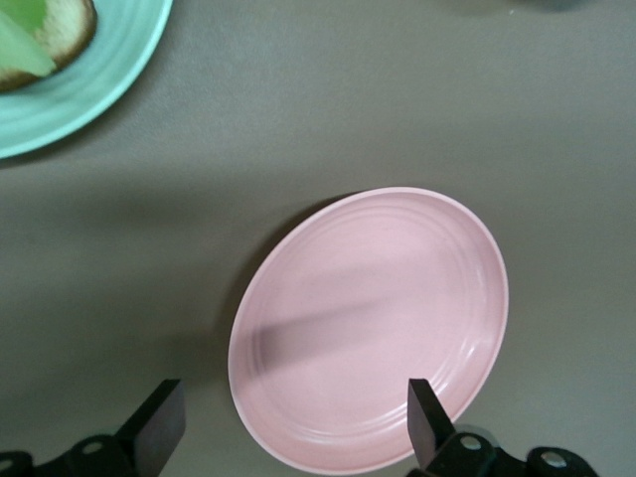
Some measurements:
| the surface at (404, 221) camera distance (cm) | 24.9 |
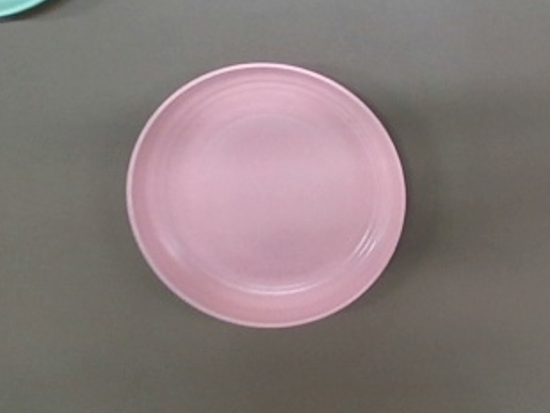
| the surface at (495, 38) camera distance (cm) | 47.2 |
